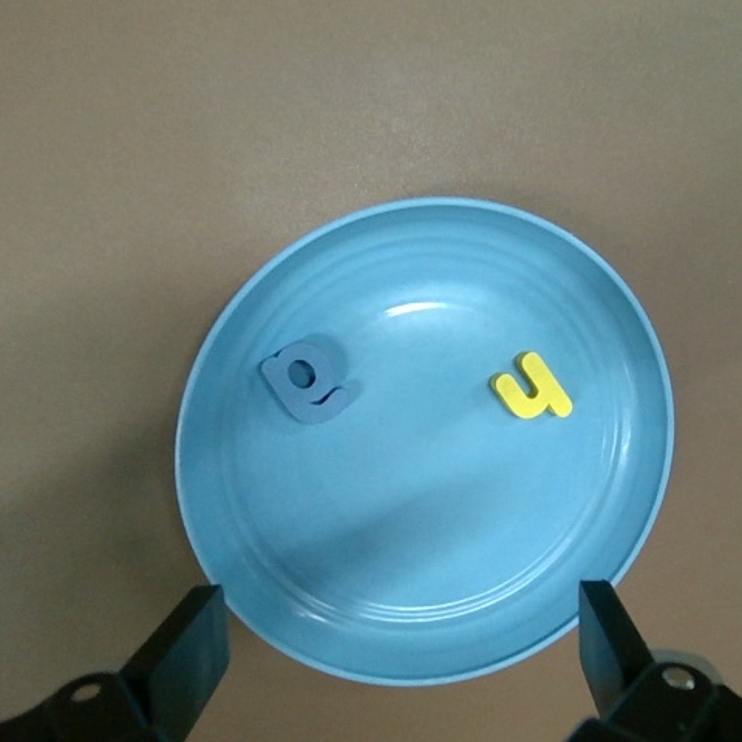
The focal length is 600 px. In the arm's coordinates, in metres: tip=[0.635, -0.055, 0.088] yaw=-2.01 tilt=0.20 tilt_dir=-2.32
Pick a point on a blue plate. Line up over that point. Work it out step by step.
Blue plate: at (407, 540)
Spot straight below the gripper: (374, 482)
Offset right in the image ≈ 0.012 m
Offset up in the image ≈ -0.026 m
Image right, in the arm's axes = (cos(yaw), sin(yaw)) = (cos(-2.01), sin(-2.01)) = (-0.425, -0.905)
Image up, in the arm's axes = (-sin(yaw), cos(yaw)) = (0.905, -0.425)
Move = offset right · image right + offset up · image up = 0.012 · (-0.425, -0.905) + (-0.026) · (0.905, -0.425) = (-0.029, 0.000) m
New position = tip + move = (0.635, -0.055) + (-0.029, 0.000) = (0.606, -0.055) m
Distance to move = √((-0.029)² + 0.000²) = 0.029 m
Lined up before moving (within 0.02 m)? 0.029 ≥ 0.02, so no
